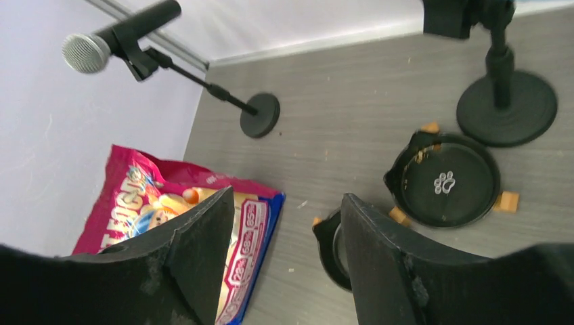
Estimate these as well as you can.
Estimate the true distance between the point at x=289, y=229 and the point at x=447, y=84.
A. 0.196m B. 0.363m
B.
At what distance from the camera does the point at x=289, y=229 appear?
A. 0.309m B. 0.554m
B.
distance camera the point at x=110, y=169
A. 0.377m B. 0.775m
A.
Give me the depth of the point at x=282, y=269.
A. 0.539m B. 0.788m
A.
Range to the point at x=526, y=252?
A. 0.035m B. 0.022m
A.
